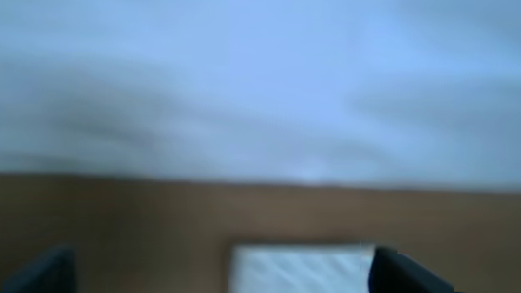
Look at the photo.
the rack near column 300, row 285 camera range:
38.3 centimetres.
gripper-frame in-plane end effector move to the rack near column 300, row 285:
7.4 centimetres right; 23.7 centimetres down.
